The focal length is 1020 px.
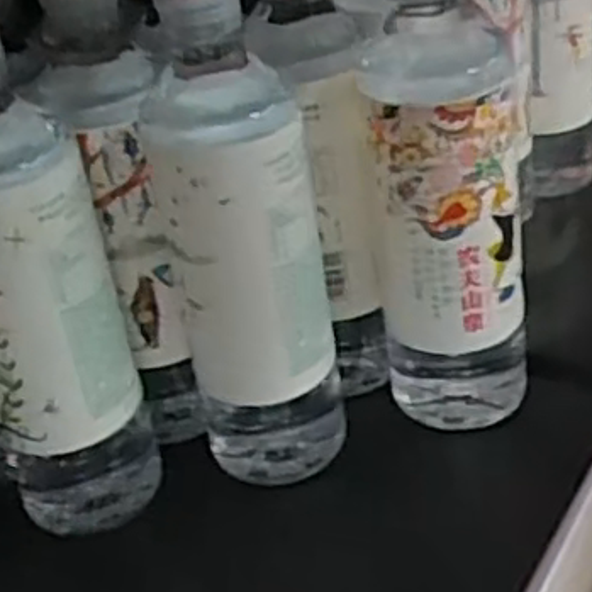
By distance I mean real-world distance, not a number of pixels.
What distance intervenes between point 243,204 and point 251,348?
65mm

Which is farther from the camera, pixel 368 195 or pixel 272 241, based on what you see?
pixel 368 195

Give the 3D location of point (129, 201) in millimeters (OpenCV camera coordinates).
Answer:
(-69, -39, 420)

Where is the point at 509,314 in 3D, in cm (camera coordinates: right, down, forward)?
(9.1, 0.8, 43.8)

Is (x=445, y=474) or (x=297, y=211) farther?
(x=445, y=474)

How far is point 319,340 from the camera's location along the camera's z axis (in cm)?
42.5

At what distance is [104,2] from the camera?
1.316 ft

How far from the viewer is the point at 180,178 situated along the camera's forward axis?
1.247 ft

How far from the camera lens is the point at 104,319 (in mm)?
408

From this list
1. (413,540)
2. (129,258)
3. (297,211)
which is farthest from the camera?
(413,540)

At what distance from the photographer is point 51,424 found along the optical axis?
413 mm

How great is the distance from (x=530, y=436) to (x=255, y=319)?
146 mm

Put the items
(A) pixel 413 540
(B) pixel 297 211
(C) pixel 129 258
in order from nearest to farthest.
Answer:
(B) pixel 297 211 < (C) pixel 129 258 < (A) pixel 413 540

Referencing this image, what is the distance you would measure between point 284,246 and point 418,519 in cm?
15.8

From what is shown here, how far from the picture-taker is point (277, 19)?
0.445 metres

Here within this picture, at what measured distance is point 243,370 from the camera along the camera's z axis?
420 mm

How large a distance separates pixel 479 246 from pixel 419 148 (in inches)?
2.04

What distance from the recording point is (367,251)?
456 mm

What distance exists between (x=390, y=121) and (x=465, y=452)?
163 millimetres

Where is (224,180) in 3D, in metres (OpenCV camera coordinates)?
(-0.026, -0.043, 0.375)

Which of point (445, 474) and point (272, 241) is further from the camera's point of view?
point (445, 474)

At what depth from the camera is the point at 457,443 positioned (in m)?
0.468

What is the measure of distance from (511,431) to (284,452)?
0.103 meters
